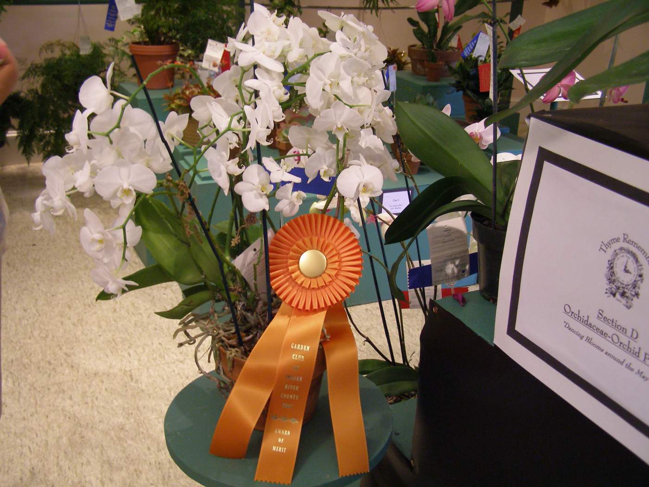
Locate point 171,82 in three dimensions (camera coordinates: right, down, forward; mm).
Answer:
(-792, -833, 3031)

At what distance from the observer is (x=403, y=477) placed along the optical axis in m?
1.00

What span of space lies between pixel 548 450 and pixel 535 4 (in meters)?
4.04

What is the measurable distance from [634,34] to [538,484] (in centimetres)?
273

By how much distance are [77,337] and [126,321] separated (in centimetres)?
20

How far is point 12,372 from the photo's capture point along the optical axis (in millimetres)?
2119

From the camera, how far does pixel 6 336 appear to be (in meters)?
2.30

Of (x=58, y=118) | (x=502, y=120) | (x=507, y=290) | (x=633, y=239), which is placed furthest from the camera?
(x=58, y=118)

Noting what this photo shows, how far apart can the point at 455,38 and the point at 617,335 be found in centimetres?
315

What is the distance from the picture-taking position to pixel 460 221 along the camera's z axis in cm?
94

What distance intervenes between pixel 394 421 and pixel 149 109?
2236 mm

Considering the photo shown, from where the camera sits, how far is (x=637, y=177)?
499 mm

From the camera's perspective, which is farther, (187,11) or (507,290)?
(187,11)

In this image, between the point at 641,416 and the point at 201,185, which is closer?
the point at 641,416

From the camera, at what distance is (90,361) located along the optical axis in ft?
7.14

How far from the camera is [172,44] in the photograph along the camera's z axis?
3.05m

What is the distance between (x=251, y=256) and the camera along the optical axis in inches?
33.3

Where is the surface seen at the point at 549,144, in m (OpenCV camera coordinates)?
(0.23, -0.10, 0.59)

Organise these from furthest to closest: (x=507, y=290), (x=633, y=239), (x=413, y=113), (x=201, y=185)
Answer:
1. (x=201, y=185)
2. (x=413, y=113)
3. (x=507, y=290)
4. (x=633, y=239)

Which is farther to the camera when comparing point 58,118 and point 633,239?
point 58,118

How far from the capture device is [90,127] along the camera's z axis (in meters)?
0.69

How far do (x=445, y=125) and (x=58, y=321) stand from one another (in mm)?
2040

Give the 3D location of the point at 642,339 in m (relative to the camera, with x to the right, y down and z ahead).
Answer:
(0.28, 0.08, 0.51)
